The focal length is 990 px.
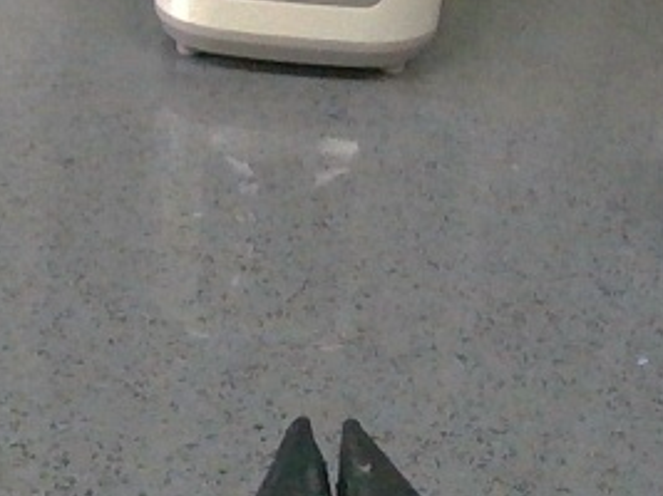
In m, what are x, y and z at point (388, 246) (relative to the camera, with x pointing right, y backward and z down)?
(0.022, -0.403, 0.000)

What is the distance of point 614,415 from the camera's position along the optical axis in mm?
331

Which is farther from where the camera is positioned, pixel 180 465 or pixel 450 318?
pixel 450 318

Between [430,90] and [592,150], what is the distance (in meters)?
0.090

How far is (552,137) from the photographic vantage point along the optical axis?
50.0 centimetres

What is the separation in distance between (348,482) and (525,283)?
310 millimetres

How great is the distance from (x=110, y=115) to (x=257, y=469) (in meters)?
0.242

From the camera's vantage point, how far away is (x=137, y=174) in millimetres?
431

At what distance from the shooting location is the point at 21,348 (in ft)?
1.067

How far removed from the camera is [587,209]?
0.443 m

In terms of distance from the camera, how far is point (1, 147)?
439 mm

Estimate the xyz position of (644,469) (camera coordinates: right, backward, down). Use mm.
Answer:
(94, -311, 67)

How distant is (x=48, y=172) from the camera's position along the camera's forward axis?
426 millimetres

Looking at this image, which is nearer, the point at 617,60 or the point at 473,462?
the point at 473,462

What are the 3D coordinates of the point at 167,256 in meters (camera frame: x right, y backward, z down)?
(-0.064, -0.380, 0.003)

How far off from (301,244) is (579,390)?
121 millimetres

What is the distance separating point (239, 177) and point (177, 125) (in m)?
0.056

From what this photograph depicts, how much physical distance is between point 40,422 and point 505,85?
0.340m

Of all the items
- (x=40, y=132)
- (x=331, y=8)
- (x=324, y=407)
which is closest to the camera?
(x=324, y=407)

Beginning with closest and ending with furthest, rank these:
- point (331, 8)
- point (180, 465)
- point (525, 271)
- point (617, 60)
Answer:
1. point (180, 465)
2. point (525, 271)
3. point (331, 8)
4. point (617, 60)

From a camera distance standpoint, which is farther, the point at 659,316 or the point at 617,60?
the point at 617,60

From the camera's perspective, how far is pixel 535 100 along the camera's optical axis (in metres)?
0.535

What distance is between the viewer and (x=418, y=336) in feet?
1.167
